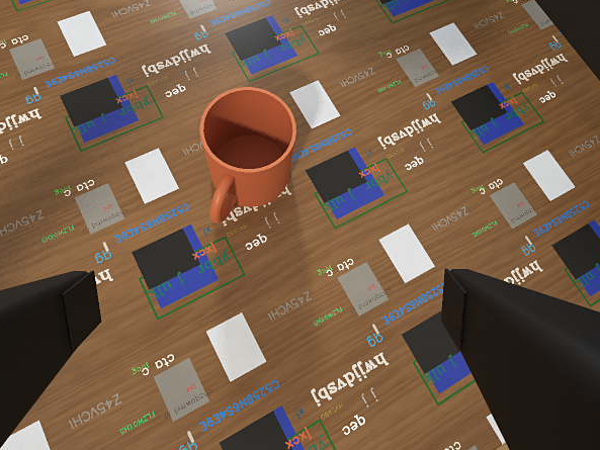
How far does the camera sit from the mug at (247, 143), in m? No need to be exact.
0.47 m or so.

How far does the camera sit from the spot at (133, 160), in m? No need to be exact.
0.46 m or so.

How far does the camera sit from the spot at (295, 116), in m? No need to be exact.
0.49 m or so.

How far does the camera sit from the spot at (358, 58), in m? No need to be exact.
0.52 m or so.

